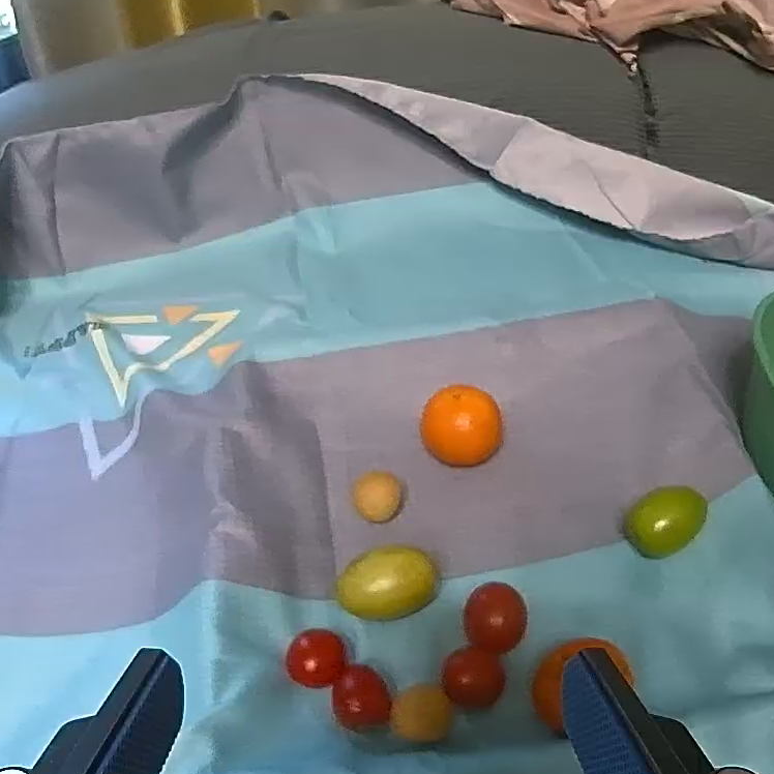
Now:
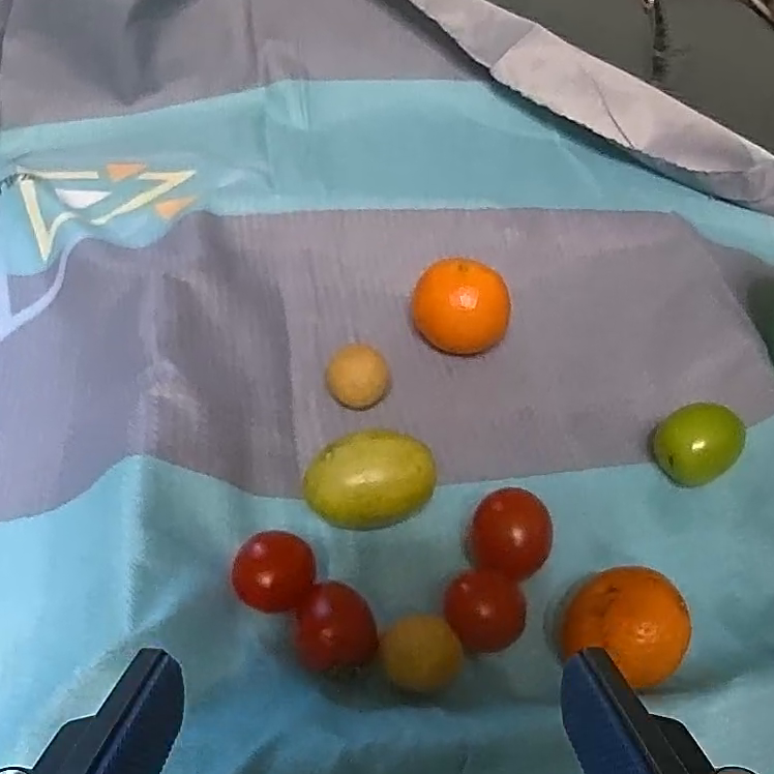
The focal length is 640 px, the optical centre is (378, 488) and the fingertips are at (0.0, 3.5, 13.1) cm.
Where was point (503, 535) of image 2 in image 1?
[486, 621]
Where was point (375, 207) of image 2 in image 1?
[390, 340]
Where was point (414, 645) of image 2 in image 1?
[418, 707]
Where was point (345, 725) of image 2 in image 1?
[364, 767]
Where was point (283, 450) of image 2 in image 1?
[322, 561]
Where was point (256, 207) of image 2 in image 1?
[291, 352]
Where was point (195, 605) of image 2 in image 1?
[259, 686]
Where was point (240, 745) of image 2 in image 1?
out of view
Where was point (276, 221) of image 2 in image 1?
[309, 364]
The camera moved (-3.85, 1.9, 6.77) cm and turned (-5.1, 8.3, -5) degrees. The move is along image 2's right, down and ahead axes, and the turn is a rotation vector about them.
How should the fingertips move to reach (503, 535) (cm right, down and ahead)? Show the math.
Match in image 1: (486, 621)
Lens distortion: small
Without the rotation = (486, 621) rotated by (5.1, -8.3, 5) degrees = (382, 566)
Disparity in x = 382 - 503 = -121 px
Pixels from centre = 382 - 378 = 4 px
Depth = (focal length * move right - pixels from centre * move ahead) / disparity = (640 * (-3.85) - 4 * 6.77) / (-121) = (-2464 - 27.08) / (-121) = -2491.08 / (-121) = 20.6 cm
Right of the camera = (x - centre x) * depth / focal length = (503 - 378) * 20.6 / 640 = 4.0 cm
Down from the camera = (y - centre y) * depth / focal length = (535 - 488) * 20.6 / 640 = 1.5 cm
From the fingertips = (right, down, depth) - fingertips = (4.0, 1.5, 20.6) - (0.0, 3.5, 13.1) = (4.0, -2.0, 7.5) cm
If I closed now, would that point be between the fingertips? no
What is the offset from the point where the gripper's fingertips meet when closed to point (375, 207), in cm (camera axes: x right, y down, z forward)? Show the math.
Match in image 1: (390, 340)
Lens distortion: too large to triangulate
Depth ≈ 31.6 cm
Right of the camera ≈ -0.2 cm
Down from the camera ≈ -14.9 cm
From the fingertips = (right, down, depth) - fingertips = (-0.2, -14.9, 31.6) - (0.0, 3.5, 13.1) = (-0.2, -18.4, 18.5) cm
If I closed now, would that point be between the fingertips? no
